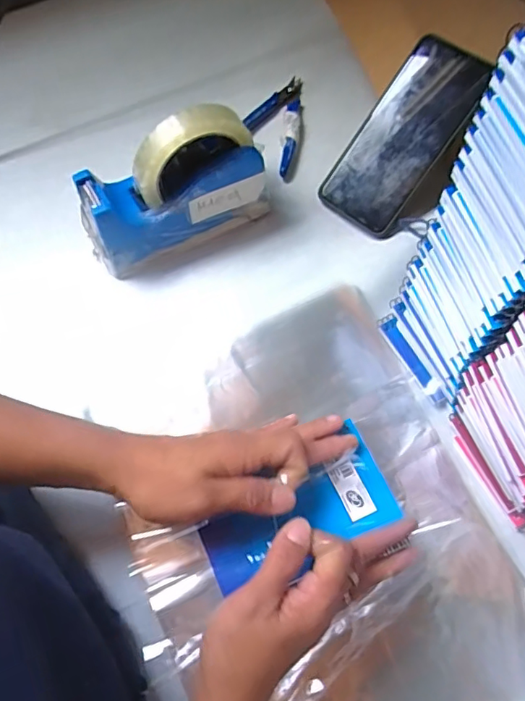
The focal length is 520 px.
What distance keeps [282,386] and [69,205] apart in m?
0.287

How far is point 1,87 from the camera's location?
554mm

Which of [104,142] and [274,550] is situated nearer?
[274,550]

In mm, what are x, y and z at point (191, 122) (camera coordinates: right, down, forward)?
(-52, -169, 387)

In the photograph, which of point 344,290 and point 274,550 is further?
point 344,290

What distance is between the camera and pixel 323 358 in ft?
1.454

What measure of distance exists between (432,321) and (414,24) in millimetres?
333

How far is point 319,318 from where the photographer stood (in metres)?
0.451

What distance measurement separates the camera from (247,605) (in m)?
0.289

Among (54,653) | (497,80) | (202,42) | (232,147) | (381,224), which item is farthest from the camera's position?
(202,42)

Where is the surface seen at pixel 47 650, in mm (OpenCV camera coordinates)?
(-100, 140, 243)

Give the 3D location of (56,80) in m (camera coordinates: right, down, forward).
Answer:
(-0.218, -0.286, 0.554)

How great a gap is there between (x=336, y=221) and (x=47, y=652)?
1.326 feet

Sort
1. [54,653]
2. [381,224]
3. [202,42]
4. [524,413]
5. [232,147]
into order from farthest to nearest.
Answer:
[202,42], [381,224], [232,147], [524,413], [54,653]

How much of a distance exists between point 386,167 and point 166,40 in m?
0.287

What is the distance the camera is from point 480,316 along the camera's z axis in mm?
346

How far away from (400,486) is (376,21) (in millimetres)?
462

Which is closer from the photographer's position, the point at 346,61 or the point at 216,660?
the point at 216,660

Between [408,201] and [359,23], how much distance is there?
21.4 centimetres

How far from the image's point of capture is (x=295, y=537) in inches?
12.37

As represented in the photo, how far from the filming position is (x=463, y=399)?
39.2cm

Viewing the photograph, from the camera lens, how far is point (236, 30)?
22.38 inches

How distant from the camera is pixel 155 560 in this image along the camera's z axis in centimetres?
39.4
